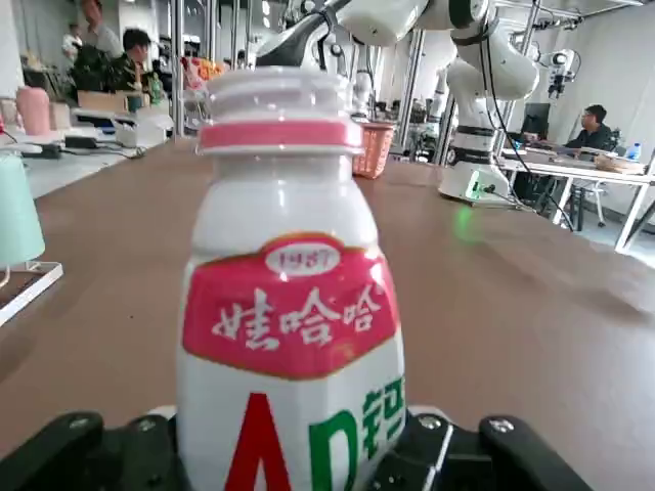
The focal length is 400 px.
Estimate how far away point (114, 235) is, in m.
0.606
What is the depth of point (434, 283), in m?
0.584
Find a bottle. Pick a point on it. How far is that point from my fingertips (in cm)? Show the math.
Where the fingertips would meet: pixel (308, 380), depth ≈ 15.6 cm
Bottle: pixel (292, 308), depth ≈ 7.4 cm
Forward = object depth − fingertip depth = 7.4 − 15.6 = -8.2 cm
Right of the fingertips ≈ 0.1 cm
Down from the fingertips ≈ -4.0 cm
Straight-line distance = √(forward² + right² + down²) = √((-8.2)² + 0.1² + (-4.0)²) = 9.1 cm
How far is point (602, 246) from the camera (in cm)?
88.6
